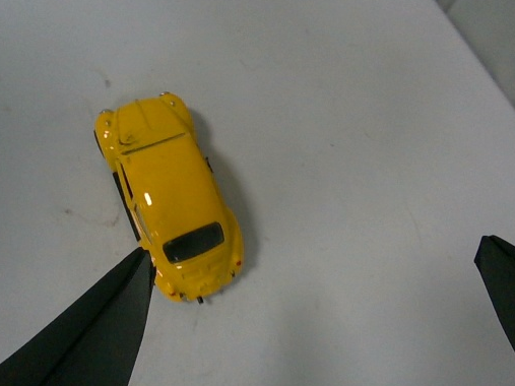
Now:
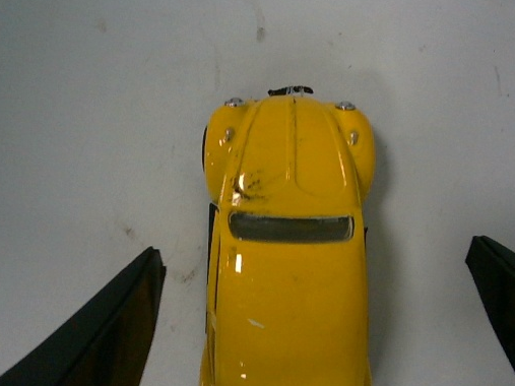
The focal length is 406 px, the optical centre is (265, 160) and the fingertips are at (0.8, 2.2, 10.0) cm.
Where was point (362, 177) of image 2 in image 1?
[184, 120]
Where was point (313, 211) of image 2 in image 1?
[163, 137]
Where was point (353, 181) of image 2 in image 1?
[180, 121]
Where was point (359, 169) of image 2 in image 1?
[181, 116]
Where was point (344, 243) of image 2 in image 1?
[181, 138]
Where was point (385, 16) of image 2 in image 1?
[173, 54]
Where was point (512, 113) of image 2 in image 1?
[258, 77]
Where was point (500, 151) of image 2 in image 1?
[260, 97]
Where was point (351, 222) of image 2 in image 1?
[186, 134]
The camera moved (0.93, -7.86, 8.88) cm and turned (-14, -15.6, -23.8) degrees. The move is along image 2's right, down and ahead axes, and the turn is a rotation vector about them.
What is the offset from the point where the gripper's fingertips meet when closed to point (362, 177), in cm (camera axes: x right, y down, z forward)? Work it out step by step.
Match in image 1: (184, 120)
Lens distortion: small
Without the rotation = (184, 120) rotated by (14, 15.6, 23.8) degrees = (337, 10)
Parallax in y = 10 - 177 = -167 px
Pixels from centre = 10 - 160 = -150 px
Depth = (focal length × move down - pixels from centre × move ahead) / parallax = (406 × (-7.86) - (-150) × 8.88) / (-167) = (-3191.16 - (-1332)) / (-167) = -1859.16 / (-167) = 11.1 cm
Right of the camera = (x - centre x) × depth / focal length = (362 - 265) × 11.1 / 406 = 2.7 cm
Down from the camera = (y - centre y) × depth / focal length = (177 - 160) × 11.1 / 406 = 0.5 cm
From the fingertips = (right, down, depth) - fingertips = (2.7, 0.5, 11.1) - (0.8, 2.2, 10.0) = (1.9, -1.7, 1.1) cm
Is that point where the fingertips would close? no
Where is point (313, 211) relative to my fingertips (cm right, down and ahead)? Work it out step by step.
Match in image 1: (163, 137)
Lens distortion: small
Without the rotation = (163, 137) rotated by (14, 15.6, 23.8) degrees = (310, 20)
Parallax in y = 20 - 211 = -191 px
Pixels from centre = 20 - 160 = -140 px
Depth = (focal length × move down - pixels from centre × move ahead) / parallax = (406 × (-7.86) - (-140) × 8.88) / (-191) = (-3191.16 - (-1243.2)) / (-191) = -1947.96 / (-191) = 10.2 cm
Right of the camera = (x - centre x) × depth / focal length = (313 - 265) × 10.2 / 406 = 1.2 cm
Down from the camera = (y - centre y) × depth / focal length = (211 - 160) × 10.2 / 406 = 1.3 cm
From the fingertips = (right, down, depth) - fingertips = (1.2, 1.3, 10.2) - (0.8, 2.2, 10.0) = (0.4, -0.9, 0.2) cm
Is that point where the fingertips would close? maybe
